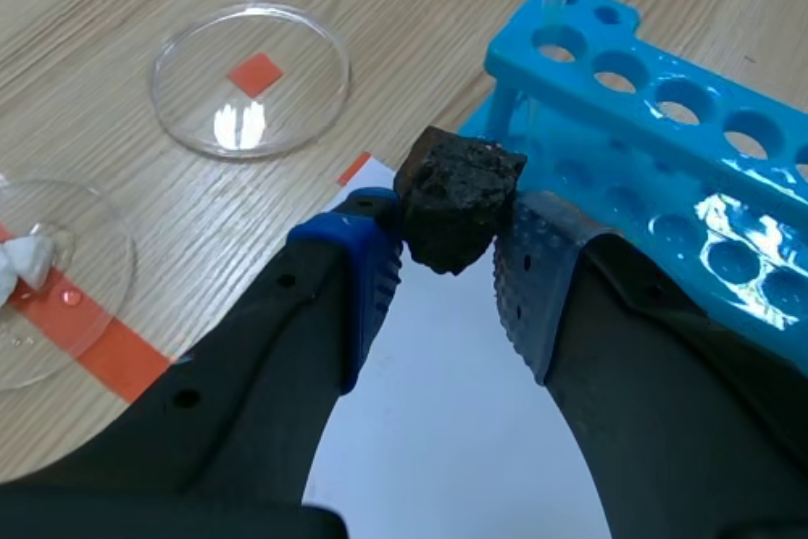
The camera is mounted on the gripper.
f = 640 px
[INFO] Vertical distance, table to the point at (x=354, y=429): 0.0 centimetres
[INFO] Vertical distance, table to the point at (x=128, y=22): 0.0 centimetres
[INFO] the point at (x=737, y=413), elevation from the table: 15.1 centimetres
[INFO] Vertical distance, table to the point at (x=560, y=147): 1.6 centimetres
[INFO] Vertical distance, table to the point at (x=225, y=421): 14.9 centimetres
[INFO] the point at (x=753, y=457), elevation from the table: 15.1 centimetres
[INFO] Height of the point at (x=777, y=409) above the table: 15.3 centimetres
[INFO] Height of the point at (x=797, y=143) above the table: 7.4 centimetres
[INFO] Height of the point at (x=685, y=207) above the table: 1.5 centimetres
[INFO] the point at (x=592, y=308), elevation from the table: 13.0 centimetres
